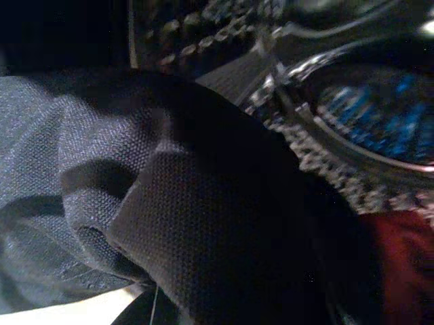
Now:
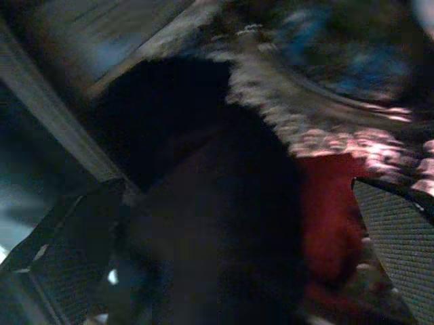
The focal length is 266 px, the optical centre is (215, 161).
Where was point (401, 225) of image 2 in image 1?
on the gripper
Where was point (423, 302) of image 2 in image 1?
on the gripper
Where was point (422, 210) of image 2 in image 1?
on the gripper
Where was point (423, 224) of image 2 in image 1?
on the gripper
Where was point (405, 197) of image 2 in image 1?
on the gripper
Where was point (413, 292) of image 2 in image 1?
on the gripper
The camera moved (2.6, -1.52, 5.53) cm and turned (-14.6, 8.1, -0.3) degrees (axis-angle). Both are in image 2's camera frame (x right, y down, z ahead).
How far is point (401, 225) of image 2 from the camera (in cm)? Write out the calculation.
Match in image 1: it moves with the camera, so can't triangulate
Depth ≈ 7.4 cm
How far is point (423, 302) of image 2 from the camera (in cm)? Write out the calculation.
Match in image 1: it moves with the camera, so can't triangulate
Depth ≈ 7.0 cm
